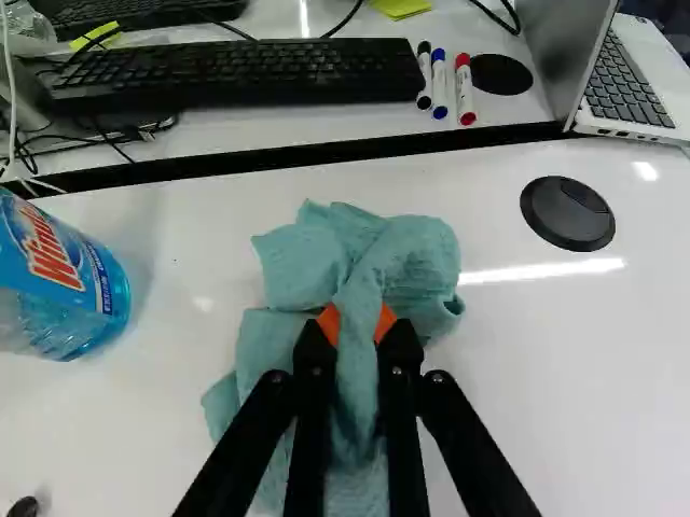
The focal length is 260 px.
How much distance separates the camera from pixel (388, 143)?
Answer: Close to 11.5 inches.
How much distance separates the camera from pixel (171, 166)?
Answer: Close to 11.0 inches.
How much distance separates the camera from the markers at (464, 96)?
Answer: Close to 11.6 inches.
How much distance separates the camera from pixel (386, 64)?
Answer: Close to 12.0 inches.
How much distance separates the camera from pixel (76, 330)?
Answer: Close to 6.8 inches.
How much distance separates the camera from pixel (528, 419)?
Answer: Close to 7.2 inches.
